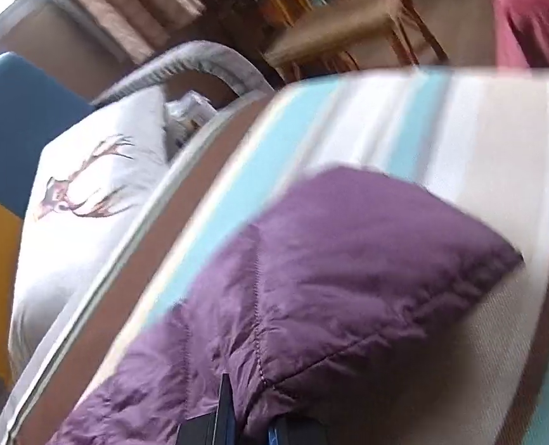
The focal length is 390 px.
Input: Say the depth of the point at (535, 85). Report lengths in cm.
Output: Looks like 17.1 cm.
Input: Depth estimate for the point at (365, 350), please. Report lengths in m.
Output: Close to 0.092 m.
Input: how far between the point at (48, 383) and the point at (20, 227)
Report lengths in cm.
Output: Close to 77.1 cm.
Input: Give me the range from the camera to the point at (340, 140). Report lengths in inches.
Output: Around 9.0 in.
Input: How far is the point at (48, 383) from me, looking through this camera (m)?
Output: That's 0.241 m.
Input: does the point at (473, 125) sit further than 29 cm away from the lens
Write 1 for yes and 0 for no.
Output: 0
